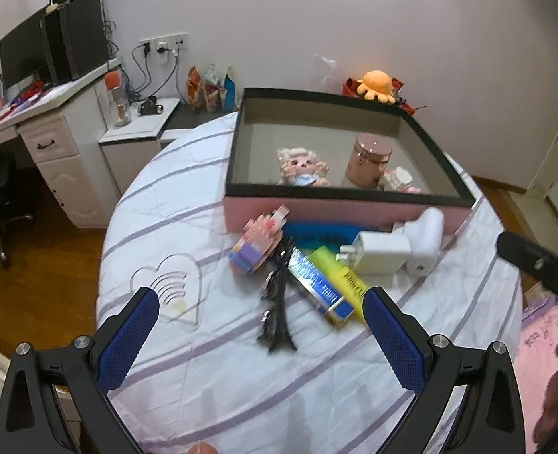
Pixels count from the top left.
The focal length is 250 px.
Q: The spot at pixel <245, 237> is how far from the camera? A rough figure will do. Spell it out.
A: One hundred eighty-three millimetres.
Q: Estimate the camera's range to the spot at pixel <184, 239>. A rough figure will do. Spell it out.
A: Two hundred twenty millimetres.
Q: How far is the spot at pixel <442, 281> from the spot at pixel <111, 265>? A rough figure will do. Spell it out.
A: Three hundred thirty-six millimetres.
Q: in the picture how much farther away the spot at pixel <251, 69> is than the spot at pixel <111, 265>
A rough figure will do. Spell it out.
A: Eight hundred thirteen millimetres.
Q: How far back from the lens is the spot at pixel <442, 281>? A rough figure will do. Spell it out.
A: Two hundred sixteen millimetres.
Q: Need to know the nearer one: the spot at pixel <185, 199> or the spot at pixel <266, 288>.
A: The spot at pixel <266, 288>.
